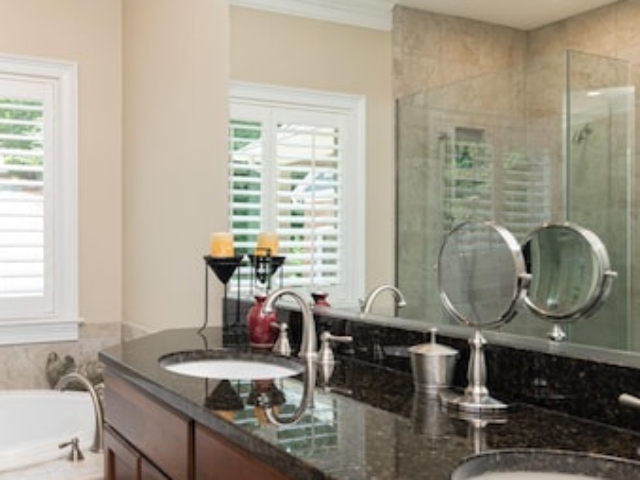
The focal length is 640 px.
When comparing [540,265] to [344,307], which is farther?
[344,307]

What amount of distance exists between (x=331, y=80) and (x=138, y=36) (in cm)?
154

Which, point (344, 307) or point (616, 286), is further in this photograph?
point (344, 307)

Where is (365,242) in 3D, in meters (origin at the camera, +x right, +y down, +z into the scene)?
(0.12, 0.01, 1.89)

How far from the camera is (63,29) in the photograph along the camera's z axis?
3.15m

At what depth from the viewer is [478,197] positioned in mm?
1514

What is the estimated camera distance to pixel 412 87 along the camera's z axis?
1703 millimetres

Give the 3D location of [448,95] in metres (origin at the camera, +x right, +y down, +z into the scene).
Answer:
(0.30, -0.35, 1.61)

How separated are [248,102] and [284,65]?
194 mm

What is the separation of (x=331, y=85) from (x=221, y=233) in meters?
0.68

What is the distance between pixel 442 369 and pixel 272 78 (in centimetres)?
124

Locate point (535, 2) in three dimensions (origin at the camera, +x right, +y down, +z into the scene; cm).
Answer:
(43, -48, 140)

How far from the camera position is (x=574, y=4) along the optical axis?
1313mm

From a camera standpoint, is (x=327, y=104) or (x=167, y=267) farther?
(x=167, y=267)

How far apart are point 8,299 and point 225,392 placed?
2.11 metres

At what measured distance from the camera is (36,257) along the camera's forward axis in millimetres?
3058

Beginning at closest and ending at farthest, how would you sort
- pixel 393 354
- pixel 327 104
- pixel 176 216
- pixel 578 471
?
pixel 578 471 < pixel 393 354 < pixel 327 104 < pixel 176 216

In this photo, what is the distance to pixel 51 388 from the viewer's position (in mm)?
3004

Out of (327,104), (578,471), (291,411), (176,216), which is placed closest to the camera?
(578,471)

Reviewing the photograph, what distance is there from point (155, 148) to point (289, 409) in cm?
196

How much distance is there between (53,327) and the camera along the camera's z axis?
3.10 m

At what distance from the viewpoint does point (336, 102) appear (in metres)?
1.99

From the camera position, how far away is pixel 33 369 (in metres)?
3.04
